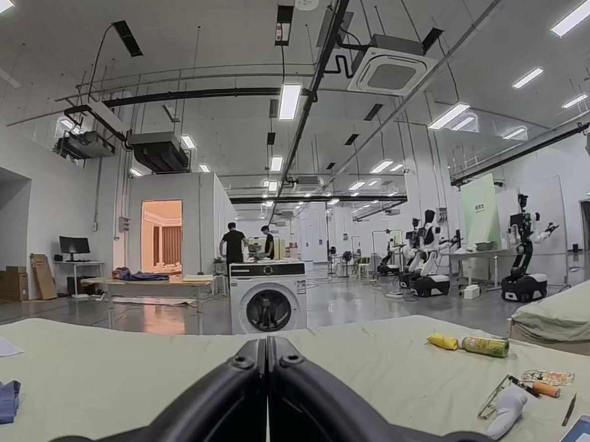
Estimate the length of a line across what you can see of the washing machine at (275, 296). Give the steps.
Physical size: about 58.7 cm
Edge pixels: (230, 298), (305, 295)
Size in pixels = sqrt((305 - 230)^2 + (298 - 295)^2) = 75 px
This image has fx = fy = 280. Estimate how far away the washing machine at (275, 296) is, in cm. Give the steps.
Depth = focal length * physical size / size in pixels = 280 * 58.7 / 75 = 219.1 cm
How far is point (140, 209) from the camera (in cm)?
696.7
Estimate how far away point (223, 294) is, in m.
6.743
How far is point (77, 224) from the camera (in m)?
5.661
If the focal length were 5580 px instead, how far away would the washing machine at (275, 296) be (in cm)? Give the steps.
Depth = focal length * physical size / size in pixels = 5580 * 58.7 / 75 = 4367.3 cm
